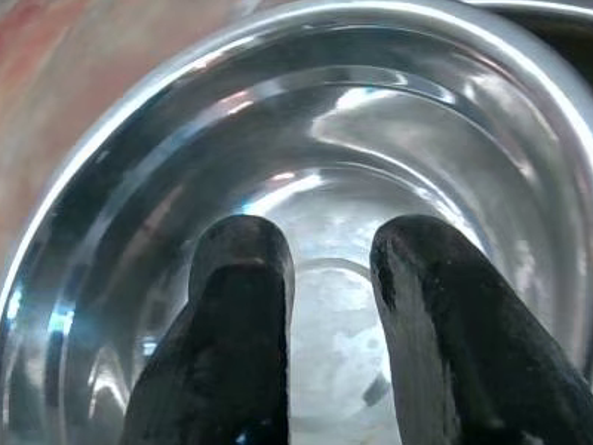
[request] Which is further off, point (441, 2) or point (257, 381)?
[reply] Point (441, 2).
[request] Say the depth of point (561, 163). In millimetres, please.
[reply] About 117 millimeters.
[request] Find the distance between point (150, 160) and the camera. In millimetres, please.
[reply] About 173 millimeters.
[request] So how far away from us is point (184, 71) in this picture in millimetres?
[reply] About 166 millimeters.
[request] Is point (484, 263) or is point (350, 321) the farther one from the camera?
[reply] Point (350, 321).
